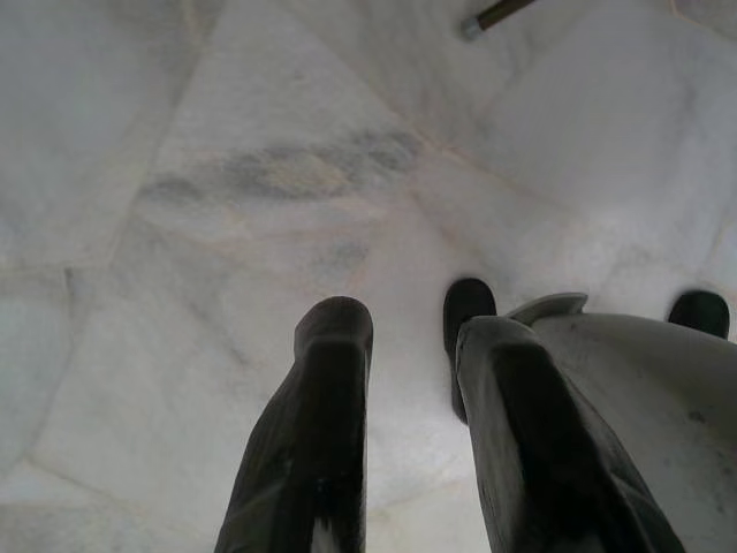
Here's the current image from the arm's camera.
the depth at the white marble floor @ [230, 172]?
(a) 39.5 inches
(b) 25.0 inches
b
Work out how far the surface at [534, 30] is from the camera's viewpoint.
(a) 14.5 inches
(b) 65.7 inches
(c) 24.0 inches
(d) 39.7 inches
c
Does the surface at [121, 305] sit beyond the 30 inches mark from the camera?
(a) No
(b) Yes
a
i need the depth for the surface at [539, 86]
(a) 13.5 inches
(b) 24.2 inches
(c) 43.2 inches
(d) 7.6 inches
b
For the log: distance between the surface at [539, 86] and the white marble floor @ [230, 172]?
(a) 11.7 inches
(b) 24.0 inches
(c) 16.8 inches
(d) 34.5 inches
c
What's the z-distance of the surface at [48, 258] from the camera?
(a) 25.7 inches
(b) 46.8 inches
a
